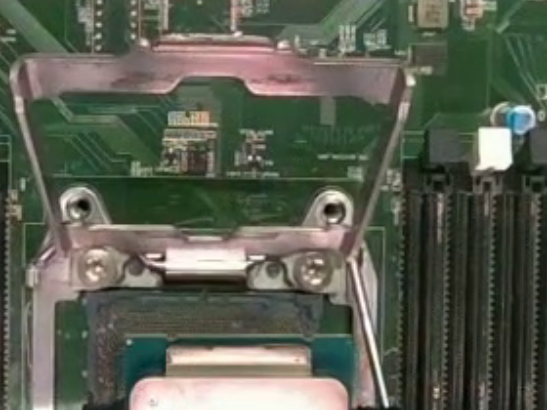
the point at (182, 200) z distance from camera = 17.2 cm.
depth reading for the point at (79, 393) = 17.1 cm.
depth of the point at (286, 166) = 17.3 cm.
the point at (336, 149) observed depth = 17.4 cm.
